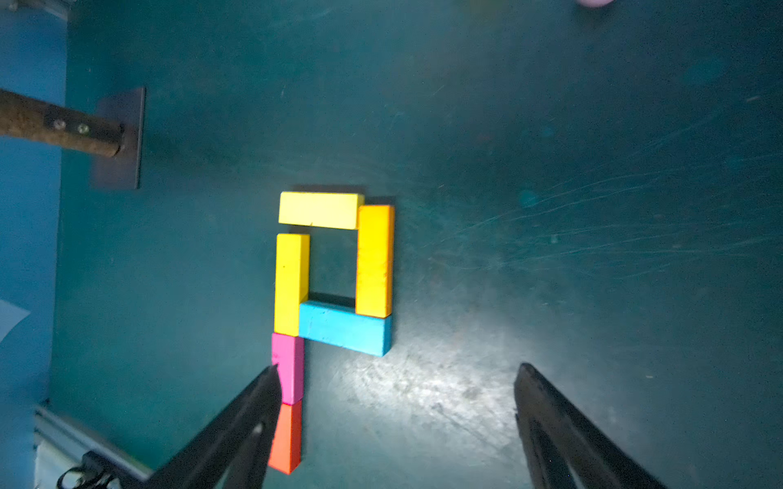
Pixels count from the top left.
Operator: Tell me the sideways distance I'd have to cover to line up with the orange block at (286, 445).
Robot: left 4.0 inches
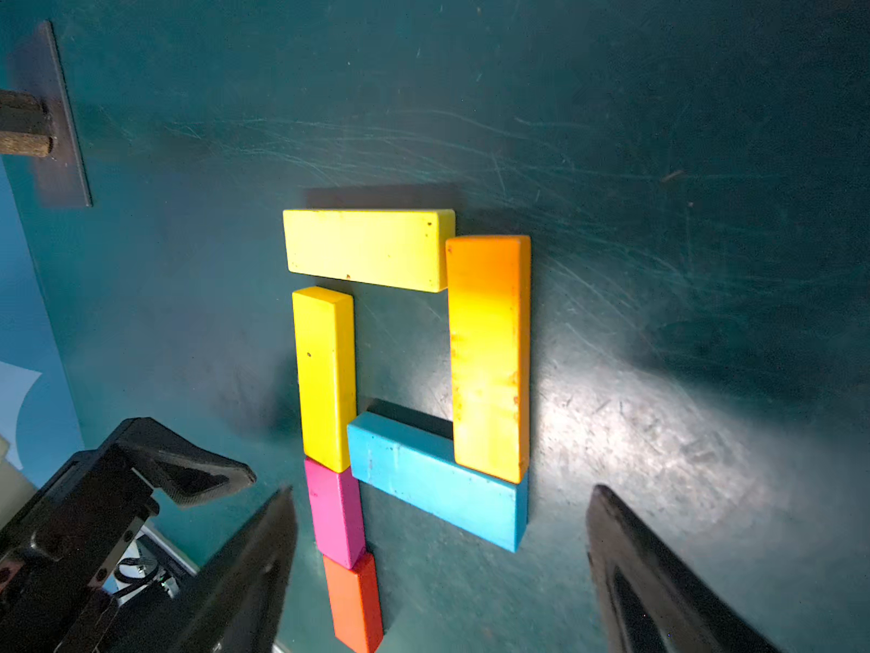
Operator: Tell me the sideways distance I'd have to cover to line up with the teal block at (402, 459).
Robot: left 0.6 inches
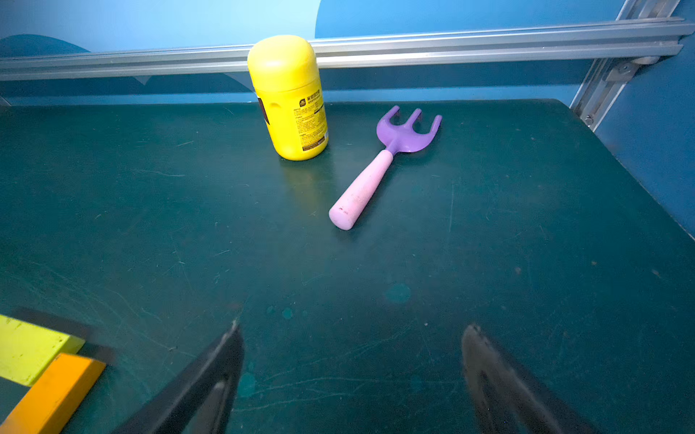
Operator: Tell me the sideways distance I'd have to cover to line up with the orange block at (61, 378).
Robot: left 7.3 inches
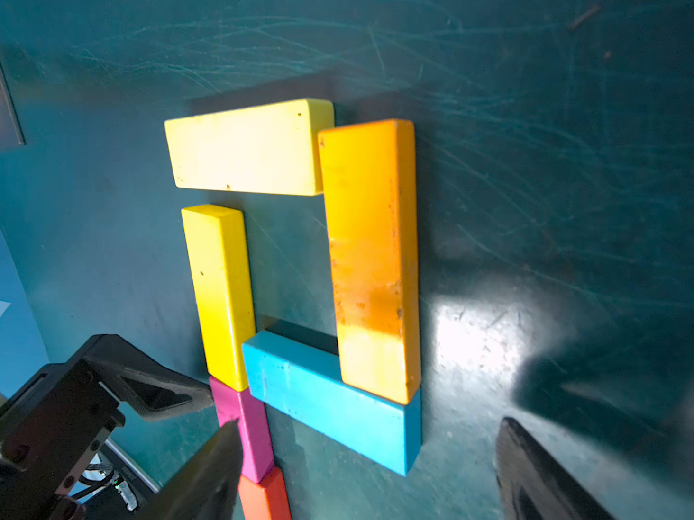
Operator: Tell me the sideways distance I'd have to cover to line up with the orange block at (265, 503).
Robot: left 2.3 inches
